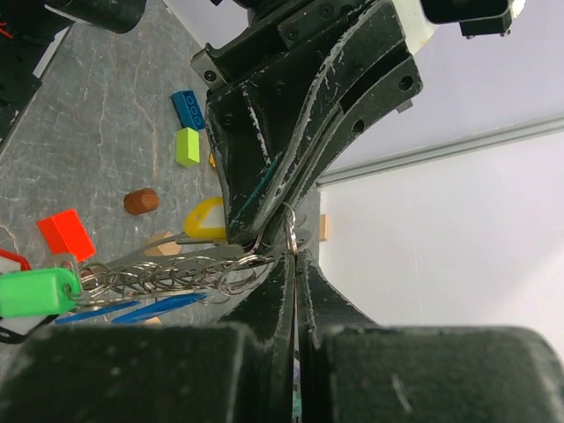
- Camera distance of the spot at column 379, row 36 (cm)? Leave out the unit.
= 16.7
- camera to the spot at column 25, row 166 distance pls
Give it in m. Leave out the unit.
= 0.378
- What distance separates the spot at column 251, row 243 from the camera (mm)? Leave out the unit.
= 154
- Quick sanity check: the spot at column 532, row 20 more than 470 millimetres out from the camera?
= yes
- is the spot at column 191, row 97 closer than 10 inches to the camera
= no
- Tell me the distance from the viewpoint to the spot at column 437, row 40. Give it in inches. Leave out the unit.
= 27.9
